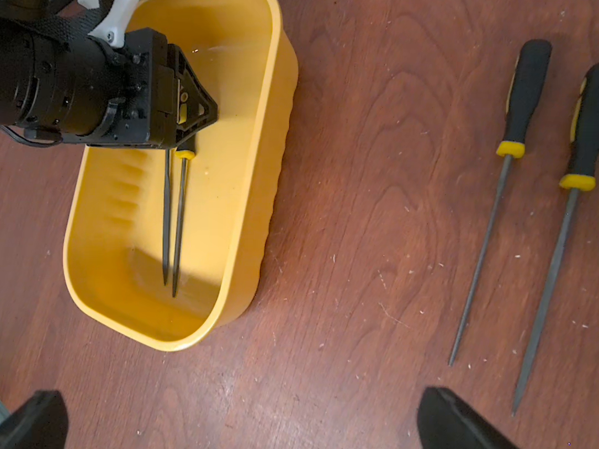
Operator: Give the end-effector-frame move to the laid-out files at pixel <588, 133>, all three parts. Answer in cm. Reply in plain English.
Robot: Measured from the fingertips in the gripper frame, the laid-out files at pixel <588, 133> lies 17.0cm right, 3.4cm up and 11.8cm forward.
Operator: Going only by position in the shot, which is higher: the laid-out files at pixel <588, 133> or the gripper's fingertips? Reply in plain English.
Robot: In the shot, the laid-out files at pixel <588, 133> appears higher than the gripper's fingertips.
